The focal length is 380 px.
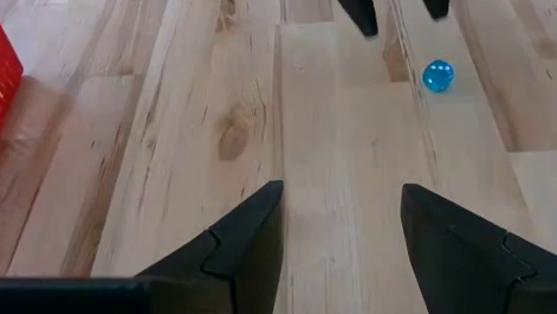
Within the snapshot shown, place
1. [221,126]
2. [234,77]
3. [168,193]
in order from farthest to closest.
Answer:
[234,77] > [221,126] > [168,193]

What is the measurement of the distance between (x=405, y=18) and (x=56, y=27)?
0.273 m

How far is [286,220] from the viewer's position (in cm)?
20.0

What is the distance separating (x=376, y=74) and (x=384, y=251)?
119 millimetres

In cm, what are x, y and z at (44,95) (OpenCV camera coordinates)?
(-15.9, -4.2, 27.0)

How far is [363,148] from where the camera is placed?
21.7 centimetres

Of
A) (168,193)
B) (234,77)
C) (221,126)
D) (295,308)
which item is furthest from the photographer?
(234,77)

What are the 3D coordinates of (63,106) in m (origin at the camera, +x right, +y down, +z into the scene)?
(-0.142, -0.034, 0.263)

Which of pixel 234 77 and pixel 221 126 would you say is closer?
pixel 221 126

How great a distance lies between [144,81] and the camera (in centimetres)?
26.7

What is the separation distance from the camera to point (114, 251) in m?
0.203

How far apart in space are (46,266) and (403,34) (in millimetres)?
257

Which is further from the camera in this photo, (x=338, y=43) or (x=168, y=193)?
(x=338, y=43)

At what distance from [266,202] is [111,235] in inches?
5.73

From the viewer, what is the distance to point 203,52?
0.276 m

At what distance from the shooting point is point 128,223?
8.30 inches

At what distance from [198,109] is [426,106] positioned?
0.143 metres

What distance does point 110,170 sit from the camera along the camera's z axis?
0.231 metres

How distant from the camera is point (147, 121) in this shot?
0.247 meters

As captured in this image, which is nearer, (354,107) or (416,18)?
(354,107)

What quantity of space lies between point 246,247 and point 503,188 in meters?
0.175

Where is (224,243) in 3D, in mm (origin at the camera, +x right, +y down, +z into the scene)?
(-10, 16, 72)

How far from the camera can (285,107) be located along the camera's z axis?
0.789 ft
